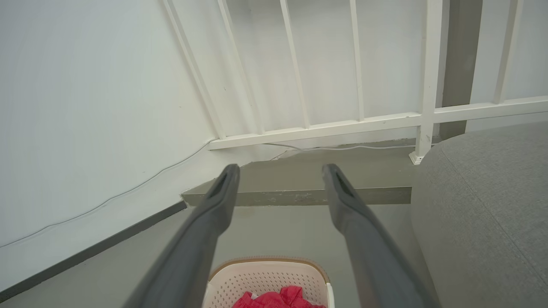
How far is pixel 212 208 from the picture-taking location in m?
0.081

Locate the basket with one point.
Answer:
[266, 278]
